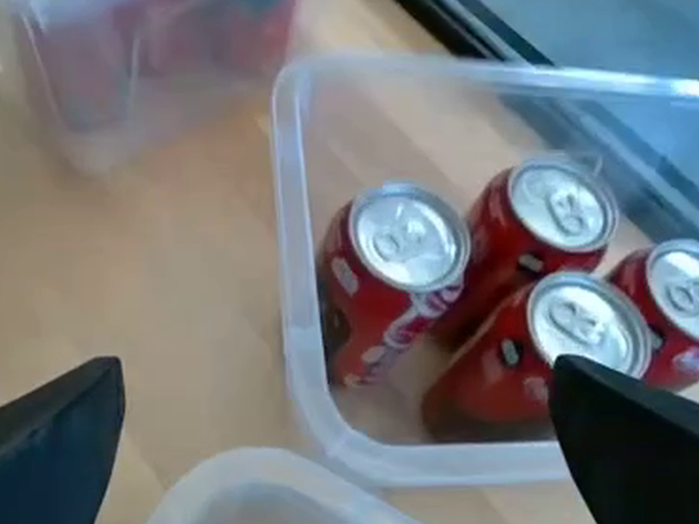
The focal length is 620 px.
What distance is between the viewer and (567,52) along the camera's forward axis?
6.604 ft

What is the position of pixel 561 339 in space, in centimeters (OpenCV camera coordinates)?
(8.7, 3.2, 26.1)

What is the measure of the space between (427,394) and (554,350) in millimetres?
115

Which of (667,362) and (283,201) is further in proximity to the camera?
(667,362)

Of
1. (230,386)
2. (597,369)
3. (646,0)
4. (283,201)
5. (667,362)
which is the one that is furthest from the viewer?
(646,0)

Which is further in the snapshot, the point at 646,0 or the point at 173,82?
the point at 646,0

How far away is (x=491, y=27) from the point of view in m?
0.537

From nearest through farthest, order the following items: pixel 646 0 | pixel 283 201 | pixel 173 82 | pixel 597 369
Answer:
1. pixel 597 369
2. pixel 283 201
3. pixel 173 82
4. pixel 646 0

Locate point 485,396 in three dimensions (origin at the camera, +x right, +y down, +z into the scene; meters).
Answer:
(0.063, 0.063, 0.292)

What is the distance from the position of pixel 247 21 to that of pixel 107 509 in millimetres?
316

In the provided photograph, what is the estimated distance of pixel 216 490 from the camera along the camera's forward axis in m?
0.242

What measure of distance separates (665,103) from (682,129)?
3.4cm

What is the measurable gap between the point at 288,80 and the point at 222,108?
0.643ft

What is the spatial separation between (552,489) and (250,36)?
1.150 feet

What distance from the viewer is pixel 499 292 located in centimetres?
31.0

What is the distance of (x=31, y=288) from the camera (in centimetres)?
34.5

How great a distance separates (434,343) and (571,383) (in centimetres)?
28.1

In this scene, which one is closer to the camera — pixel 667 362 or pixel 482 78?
pixel 667 362

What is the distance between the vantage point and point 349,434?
20.1 centimetres

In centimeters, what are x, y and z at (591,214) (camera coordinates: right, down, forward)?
(11.3, -2.2, 30.0)

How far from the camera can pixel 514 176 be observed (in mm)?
302

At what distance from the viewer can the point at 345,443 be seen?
19.9 centimetres

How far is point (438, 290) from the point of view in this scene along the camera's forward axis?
0.258 m
